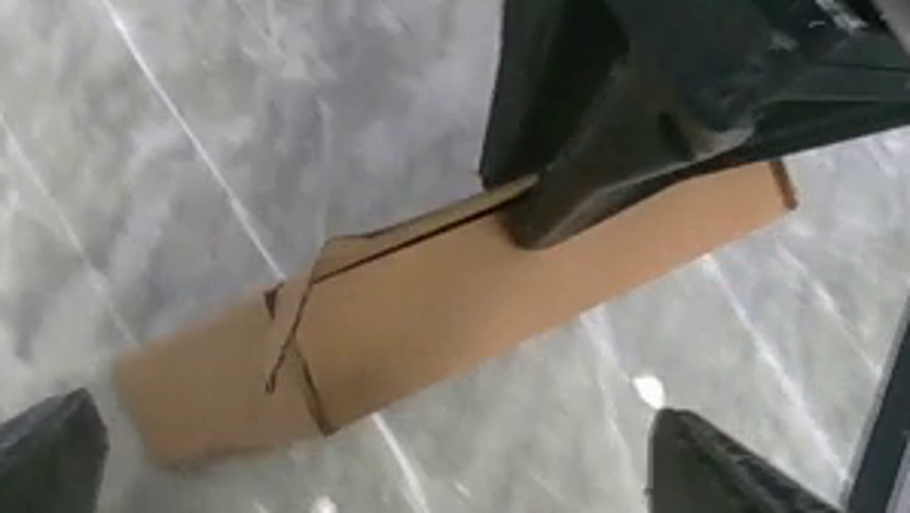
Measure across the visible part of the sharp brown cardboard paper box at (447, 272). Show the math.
Real size ≈ 2.8 cm
Edge pixels: (422, 218), (488, 360)
Size in the image = sqrt((488 - 422)^2 + (360 - 218)^2) = 157 px
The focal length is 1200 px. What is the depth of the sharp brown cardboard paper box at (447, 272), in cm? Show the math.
Distance = focal length * real size / size in the image = 1200 * 2.8 / 157 = 21.4 cm
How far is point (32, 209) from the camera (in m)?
0.271
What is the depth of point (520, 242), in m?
0.213
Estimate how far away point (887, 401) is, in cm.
38.0
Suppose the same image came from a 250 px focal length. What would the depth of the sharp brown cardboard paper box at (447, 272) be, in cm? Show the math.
Distance = focal length * real size / size in the image = 250 * 2.8 / 157 = 4.5 cm
